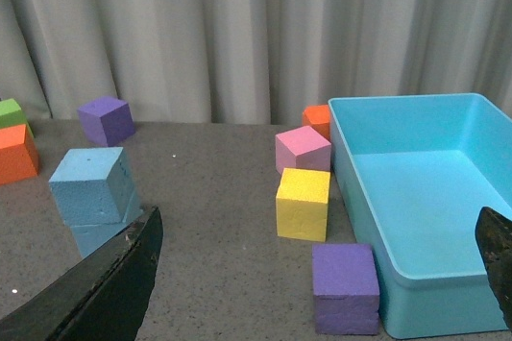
how much the gripper must go left-right, up-down and front-back for touching the purple cube at 347,289? Use centimeters.
Answer:
Right by 5.0 centimeters, down by 21.5 centimeters, forward by 14.3 centimeters.
Question for the scene: gripper goes 50 centimeters ahead in its facing direction — is the yellow block at 302,199 still beyond it?
Answer:
No.
Relative to my gripper, is the blue block at 92,184 on the left or the right?
Answer:
Left.
How far ahead of your fingertips is the blue block at 92,184, counting only the way the gripper faces? Use centimeters.
Answer:
21.8 centimeters.
